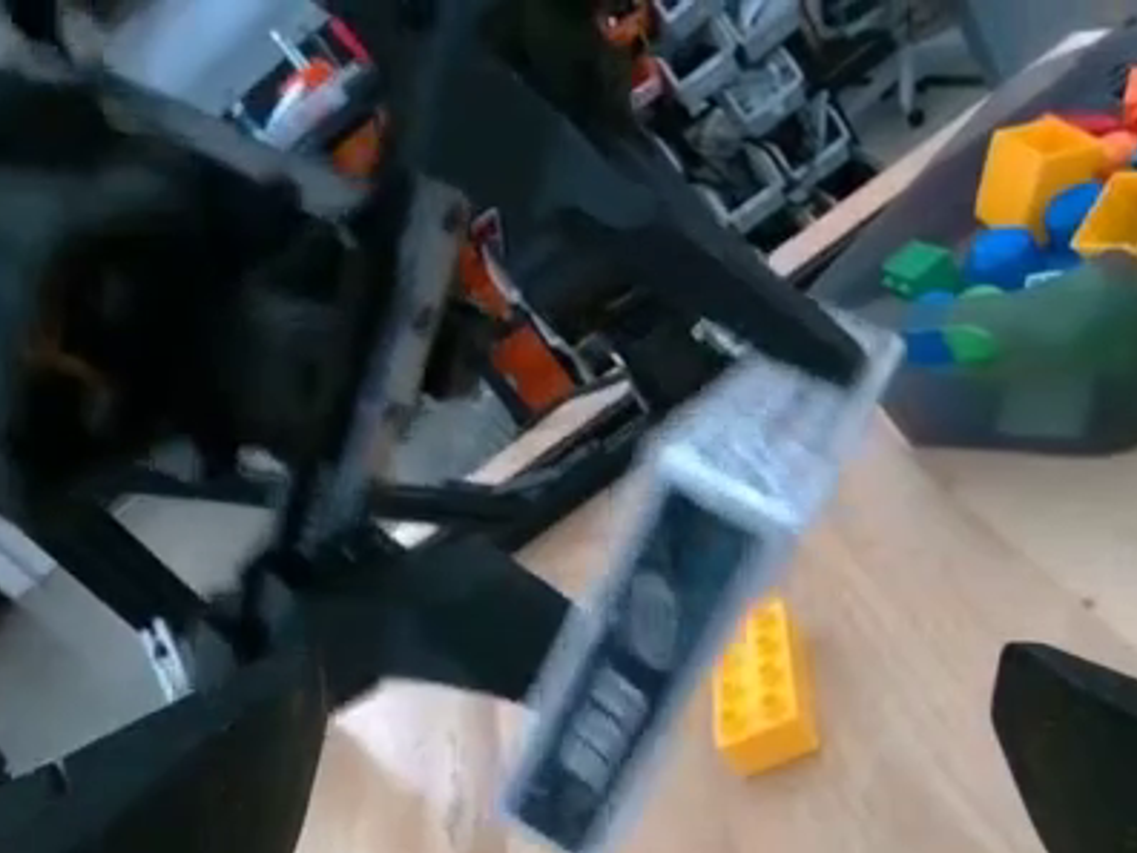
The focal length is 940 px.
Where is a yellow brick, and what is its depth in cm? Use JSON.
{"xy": [765, 684], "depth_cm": 33.9}
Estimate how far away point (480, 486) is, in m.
0.60
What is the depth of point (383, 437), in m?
0.19
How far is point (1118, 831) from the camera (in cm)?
8.6
